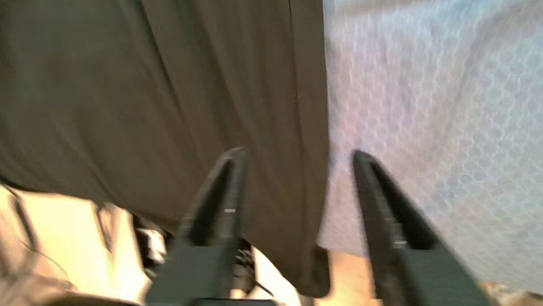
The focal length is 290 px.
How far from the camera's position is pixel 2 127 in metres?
0.247

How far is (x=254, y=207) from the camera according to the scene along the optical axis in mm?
239

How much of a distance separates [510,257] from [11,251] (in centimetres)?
179.3

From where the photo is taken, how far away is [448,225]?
0.625 ft

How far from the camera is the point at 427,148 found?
17.2 centimetres

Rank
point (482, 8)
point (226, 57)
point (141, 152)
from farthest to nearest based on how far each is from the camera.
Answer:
point (141, 152)
point (226, 57)
point (482, 8)

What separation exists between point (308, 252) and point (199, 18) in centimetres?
20.4

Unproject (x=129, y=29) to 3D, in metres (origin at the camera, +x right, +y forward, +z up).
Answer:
(-0.092, 0.186, 0.080)

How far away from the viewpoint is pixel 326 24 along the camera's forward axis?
0.163 m

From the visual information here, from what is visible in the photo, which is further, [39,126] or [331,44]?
[39,126]

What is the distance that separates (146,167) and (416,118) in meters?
0.209

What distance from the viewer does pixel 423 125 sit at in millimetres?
167

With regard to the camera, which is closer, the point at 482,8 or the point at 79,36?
the point at 482,8

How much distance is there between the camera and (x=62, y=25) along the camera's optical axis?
0.196m

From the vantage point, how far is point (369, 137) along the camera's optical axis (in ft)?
0.588

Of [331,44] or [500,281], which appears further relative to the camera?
[500,281]

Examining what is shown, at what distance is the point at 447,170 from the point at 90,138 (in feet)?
0.874

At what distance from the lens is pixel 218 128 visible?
0.205 metres

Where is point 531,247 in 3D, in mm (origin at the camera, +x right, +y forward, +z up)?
(170, 182, -62)

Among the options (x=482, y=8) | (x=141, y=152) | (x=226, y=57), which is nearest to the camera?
(x=482, y=8)

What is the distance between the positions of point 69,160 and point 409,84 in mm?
277

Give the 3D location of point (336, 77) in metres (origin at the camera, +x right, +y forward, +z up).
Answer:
(0.039, 0.171, 0.045)

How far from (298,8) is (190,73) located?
7.9 cm
